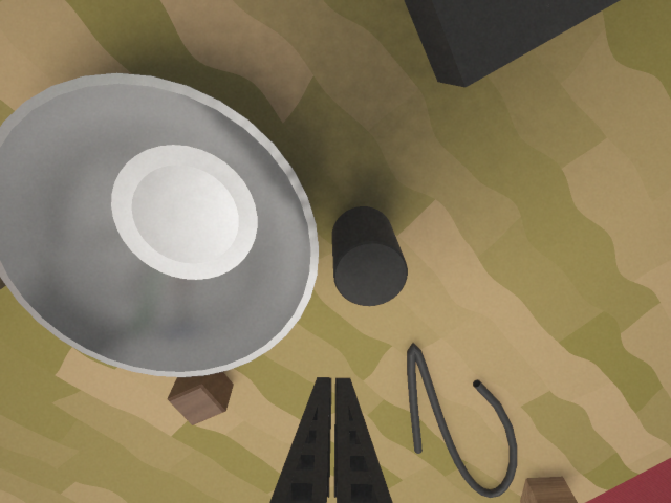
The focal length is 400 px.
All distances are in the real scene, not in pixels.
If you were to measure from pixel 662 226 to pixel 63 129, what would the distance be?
266 millimetres

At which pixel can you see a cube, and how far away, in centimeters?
[201,396], 20.8 centimeters

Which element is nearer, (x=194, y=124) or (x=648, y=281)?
(x=194, y=124)

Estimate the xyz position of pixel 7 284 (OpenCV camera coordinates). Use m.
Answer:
(-0.127, 0.013, 0.156)

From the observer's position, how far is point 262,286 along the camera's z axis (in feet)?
0.617

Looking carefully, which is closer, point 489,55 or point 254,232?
point 489,55

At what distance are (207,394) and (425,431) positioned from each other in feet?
0.452

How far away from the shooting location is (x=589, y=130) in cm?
17.6

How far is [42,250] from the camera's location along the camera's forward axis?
0.166 meters

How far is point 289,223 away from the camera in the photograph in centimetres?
17.0

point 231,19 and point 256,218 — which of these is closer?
point 231,19

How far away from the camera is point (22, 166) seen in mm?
147

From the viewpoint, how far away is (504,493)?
0.284 metres

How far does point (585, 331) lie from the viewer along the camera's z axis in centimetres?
22.4

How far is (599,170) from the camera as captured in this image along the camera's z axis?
184 mm

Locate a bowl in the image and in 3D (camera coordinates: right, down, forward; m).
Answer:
[152, 225], at (-0.085, -0.012, 0.186)

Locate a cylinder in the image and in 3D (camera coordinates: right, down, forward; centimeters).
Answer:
(367, 258), at (1.2, 0.3, 15.5)

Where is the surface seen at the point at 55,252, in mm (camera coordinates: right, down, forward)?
(-119, 0, 170)

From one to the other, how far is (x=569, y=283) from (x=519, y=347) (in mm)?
45

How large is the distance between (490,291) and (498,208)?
0.153 ft
